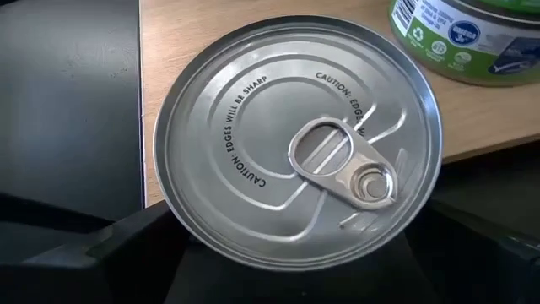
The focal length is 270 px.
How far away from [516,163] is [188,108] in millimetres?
162

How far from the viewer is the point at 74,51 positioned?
21.4cm

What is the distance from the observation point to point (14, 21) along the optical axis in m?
0.24

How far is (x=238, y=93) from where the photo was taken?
0.350ft

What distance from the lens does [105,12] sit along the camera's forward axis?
226 mm

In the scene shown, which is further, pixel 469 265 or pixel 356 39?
pixel 356 39

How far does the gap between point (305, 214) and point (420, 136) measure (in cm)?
4.9

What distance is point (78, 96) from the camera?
0.642 ft

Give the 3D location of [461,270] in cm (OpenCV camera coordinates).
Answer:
(5.3, 3.2, 7.6)

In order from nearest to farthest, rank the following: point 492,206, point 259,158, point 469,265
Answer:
point 469,265
point 259,158
point 492,206

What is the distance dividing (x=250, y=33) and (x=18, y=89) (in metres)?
0.21

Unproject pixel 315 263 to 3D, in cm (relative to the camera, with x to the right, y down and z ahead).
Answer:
(1.4, 3.4, 8.5)

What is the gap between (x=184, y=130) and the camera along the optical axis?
10.3 centimetres

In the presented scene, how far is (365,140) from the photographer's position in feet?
0.33

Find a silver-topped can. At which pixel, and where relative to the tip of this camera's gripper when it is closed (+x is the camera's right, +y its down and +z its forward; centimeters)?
(297, 138), offset (-0.1, -2.5, -1.0)

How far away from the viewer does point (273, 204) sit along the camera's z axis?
0.314 feet

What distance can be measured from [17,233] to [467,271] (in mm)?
224

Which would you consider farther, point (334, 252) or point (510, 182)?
point (510, 182)
